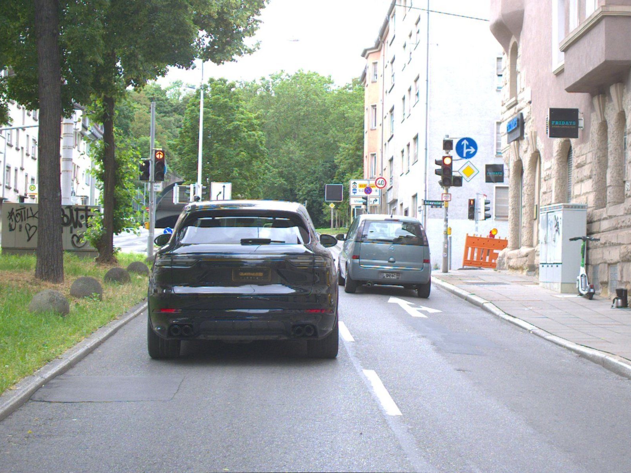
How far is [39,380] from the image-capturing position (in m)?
11.5

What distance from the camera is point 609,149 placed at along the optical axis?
89.2ft

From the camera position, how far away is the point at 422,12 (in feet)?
215

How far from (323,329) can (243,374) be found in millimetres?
1125

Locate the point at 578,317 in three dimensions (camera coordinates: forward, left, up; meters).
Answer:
(22.20, -4.32, -1.31)

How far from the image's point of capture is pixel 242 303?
13.1m

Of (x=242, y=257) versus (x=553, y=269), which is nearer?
(x=242, y=257)

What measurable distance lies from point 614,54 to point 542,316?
5.31m

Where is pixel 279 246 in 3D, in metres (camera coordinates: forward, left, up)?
(13.17, 0.36, -0.10)

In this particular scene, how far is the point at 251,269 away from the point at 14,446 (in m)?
4.51

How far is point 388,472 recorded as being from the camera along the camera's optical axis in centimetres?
802

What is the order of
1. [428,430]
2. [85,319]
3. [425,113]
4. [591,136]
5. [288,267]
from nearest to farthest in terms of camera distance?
[428,430], [288,267], [85,319], [591,136], [425,113]

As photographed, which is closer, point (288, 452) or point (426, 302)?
point (288, 452)

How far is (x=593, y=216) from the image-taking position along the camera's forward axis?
27007 millimetres

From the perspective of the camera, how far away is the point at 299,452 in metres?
8.70

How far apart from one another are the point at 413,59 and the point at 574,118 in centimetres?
4258

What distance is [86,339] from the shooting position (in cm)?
1485

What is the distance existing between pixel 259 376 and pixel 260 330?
22.5 inches

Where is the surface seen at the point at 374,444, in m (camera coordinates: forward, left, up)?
(9.00, -0.39, -1.38)

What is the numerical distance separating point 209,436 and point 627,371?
23.6 feet

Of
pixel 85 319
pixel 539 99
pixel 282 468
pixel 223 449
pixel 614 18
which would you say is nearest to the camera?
pixel 282 468

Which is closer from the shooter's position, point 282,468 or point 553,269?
point 282,468

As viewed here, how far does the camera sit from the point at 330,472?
8.02m
